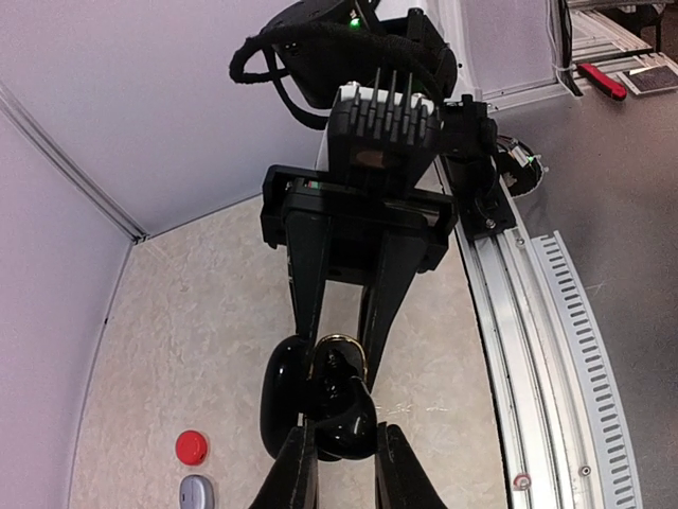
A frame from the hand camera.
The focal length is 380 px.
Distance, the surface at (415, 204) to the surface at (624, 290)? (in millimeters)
323 millimeters
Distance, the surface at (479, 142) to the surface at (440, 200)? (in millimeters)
259 millimeters
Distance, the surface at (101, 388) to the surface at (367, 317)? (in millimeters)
657 millimeters
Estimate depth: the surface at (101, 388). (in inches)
23 inches
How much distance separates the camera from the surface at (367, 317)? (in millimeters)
169 millimeters
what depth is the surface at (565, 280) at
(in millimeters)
375 millimeters
